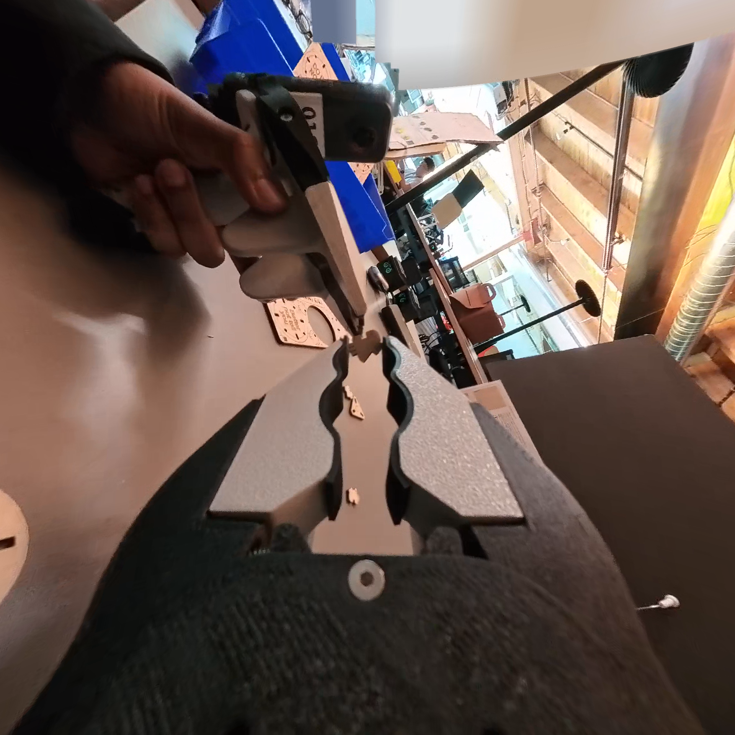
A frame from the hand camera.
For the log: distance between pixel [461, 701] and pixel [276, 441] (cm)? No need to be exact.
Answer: about 6 cm
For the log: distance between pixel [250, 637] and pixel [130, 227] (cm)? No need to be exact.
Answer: about 23 cm
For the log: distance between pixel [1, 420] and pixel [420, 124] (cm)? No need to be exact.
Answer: about 146 cm
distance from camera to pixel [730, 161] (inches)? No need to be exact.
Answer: about 86 in
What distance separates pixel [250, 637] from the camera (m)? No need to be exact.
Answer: about 0.04 m
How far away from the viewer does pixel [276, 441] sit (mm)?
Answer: about 80 mm
